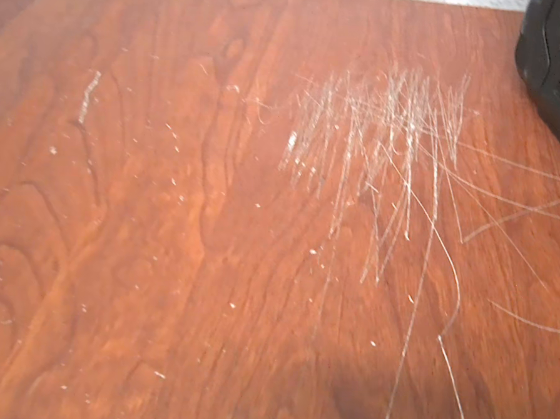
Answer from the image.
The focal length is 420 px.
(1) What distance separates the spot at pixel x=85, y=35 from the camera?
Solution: 14.3 in
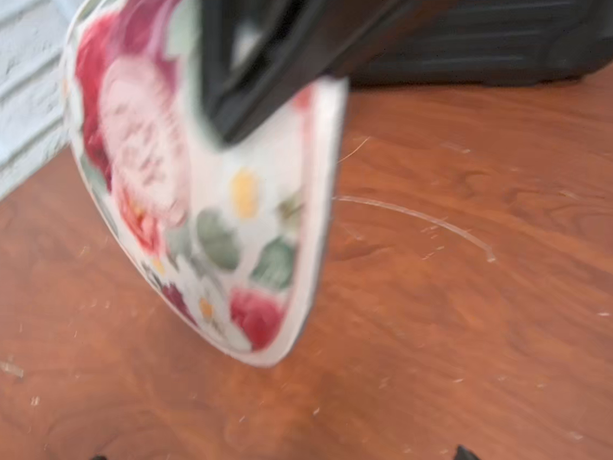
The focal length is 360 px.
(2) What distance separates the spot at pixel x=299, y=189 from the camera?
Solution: 3.6 in
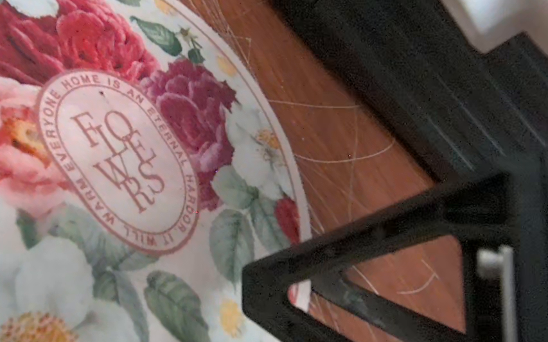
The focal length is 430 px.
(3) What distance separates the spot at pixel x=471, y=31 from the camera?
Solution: 5.0 in
